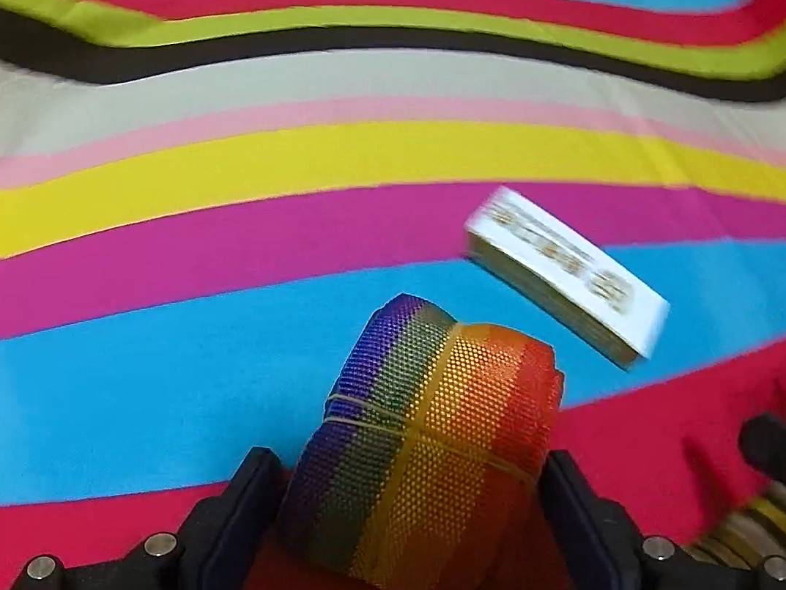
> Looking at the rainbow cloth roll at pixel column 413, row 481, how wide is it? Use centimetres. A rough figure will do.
5
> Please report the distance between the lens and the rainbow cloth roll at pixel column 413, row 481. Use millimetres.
94
